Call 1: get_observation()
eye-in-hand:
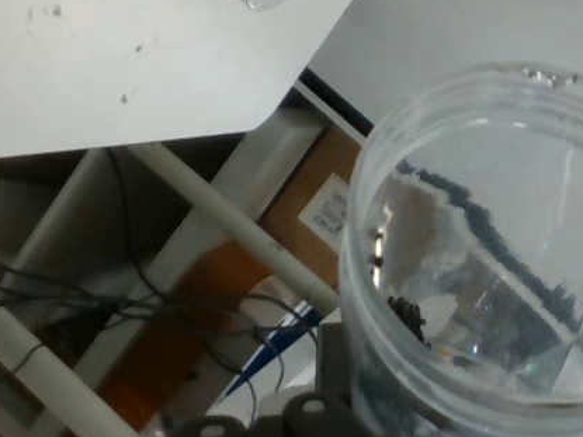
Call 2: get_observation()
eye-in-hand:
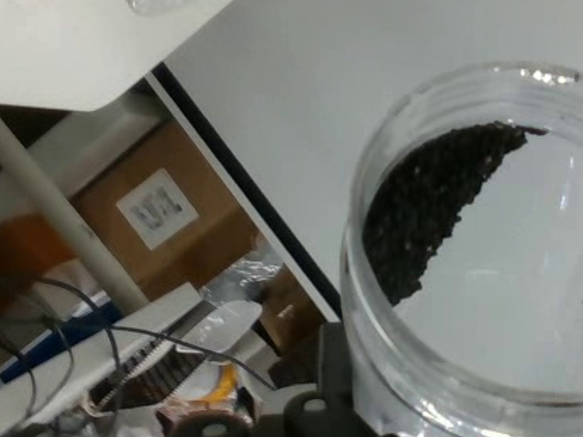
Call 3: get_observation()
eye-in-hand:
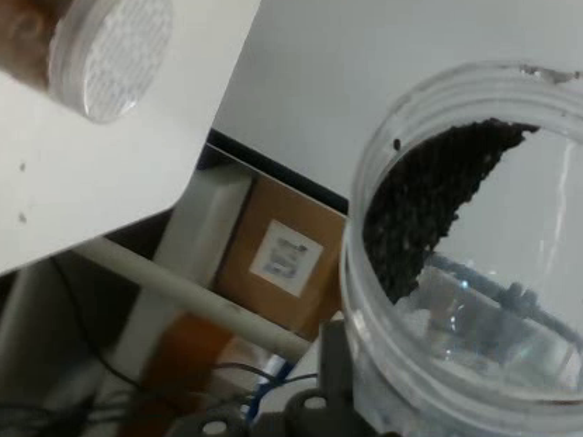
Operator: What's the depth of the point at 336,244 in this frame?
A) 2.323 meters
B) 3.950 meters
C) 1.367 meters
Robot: C
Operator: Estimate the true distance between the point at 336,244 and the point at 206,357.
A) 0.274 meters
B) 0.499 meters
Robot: A
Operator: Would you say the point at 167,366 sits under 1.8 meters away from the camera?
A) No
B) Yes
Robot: B
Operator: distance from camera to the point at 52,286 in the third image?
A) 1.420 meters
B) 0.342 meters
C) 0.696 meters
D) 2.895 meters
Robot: A
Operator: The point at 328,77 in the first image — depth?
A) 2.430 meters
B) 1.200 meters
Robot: B
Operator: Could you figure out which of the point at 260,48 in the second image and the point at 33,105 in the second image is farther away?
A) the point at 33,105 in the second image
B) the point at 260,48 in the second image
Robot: B
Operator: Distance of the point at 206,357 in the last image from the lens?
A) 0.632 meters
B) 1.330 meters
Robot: B
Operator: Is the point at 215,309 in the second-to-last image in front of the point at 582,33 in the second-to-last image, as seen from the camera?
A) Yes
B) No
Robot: B
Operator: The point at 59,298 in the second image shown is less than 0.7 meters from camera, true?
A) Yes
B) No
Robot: B
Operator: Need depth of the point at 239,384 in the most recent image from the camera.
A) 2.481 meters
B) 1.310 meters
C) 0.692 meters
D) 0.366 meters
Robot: B
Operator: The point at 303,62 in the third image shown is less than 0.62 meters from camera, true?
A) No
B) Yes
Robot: A
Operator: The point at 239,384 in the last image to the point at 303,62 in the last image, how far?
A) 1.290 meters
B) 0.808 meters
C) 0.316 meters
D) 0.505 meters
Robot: D
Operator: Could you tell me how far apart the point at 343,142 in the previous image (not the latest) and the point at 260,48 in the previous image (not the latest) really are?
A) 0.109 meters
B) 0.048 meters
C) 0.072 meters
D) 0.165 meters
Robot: D
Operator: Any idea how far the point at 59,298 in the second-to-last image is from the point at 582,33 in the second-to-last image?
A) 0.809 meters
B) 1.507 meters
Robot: A
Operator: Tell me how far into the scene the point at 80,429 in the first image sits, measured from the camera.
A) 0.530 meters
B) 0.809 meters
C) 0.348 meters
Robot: B
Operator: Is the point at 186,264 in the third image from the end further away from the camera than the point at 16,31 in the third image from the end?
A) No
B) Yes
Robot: B
